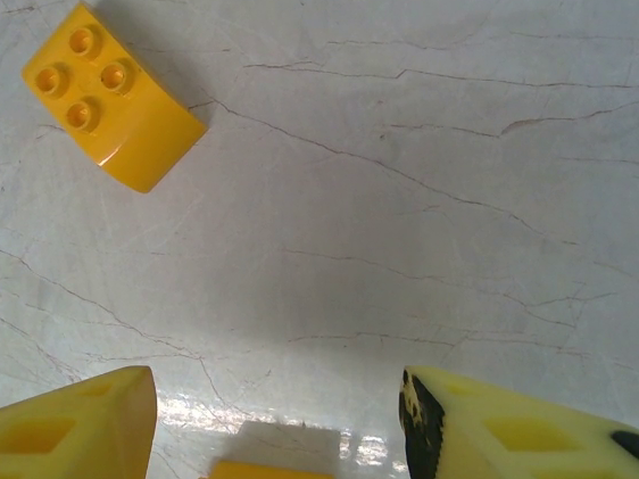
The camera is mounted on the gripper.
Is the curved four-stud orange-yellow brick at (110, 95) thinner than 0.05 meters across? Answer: yep
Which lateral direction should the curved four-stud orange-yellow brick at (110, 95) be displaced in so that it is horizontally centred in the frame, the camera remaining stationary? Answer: right
